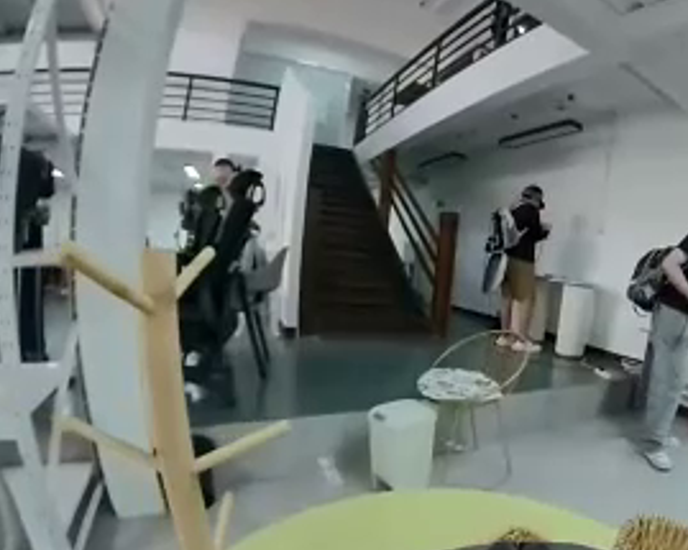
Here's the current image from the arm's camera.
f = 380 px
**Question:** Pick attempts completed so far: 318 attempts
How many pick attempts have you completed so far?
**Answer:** I have completed 318 pick attempts so far.

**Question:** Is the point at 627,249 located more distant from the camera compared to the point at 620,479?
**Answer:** yes

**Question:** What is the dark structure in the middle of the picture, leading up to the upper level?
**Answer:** A staircase

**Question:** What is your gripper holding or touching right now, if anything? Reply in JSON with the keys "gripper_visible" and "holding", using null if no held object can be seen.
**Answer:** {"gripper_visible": false, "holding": null}

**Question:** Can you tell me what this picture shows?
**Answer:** It shows an indoor space with white walls, a staircase up to a railed upper level, a few people standing around, and a wooden rack with pegs in the foreground.

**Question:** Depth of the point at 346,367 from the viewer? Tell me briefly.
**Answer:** About 267 cm.

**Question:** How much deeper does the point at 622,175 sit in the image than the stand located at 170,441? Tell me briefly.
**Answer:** That's about 284 cm.

